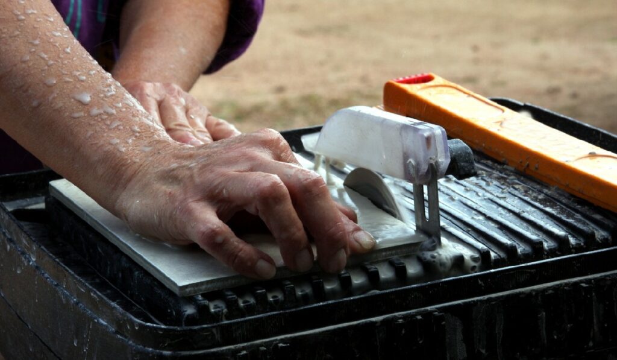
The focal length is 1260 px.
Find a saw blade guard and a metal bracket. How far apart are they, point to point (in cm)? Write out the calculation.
Saw blade guard: pixel (382, 143), depth: about 94.6 cm
Metal bracket: pixel (432, 207), depth: about 93.0 cm
Difference in the image plane: about 6.0 cm
Depth difference = 94.6 - 93.0 = 1.6 cm
Total distance = sqrt(difference in the image plane^2 + depth difference^2) = sqrt(6.0^2 + 1.6^2) = 6.2 cm
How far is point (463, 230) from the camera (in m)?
0.967
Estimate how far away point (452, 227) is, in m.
0.970
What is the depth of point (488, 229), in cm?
96.4
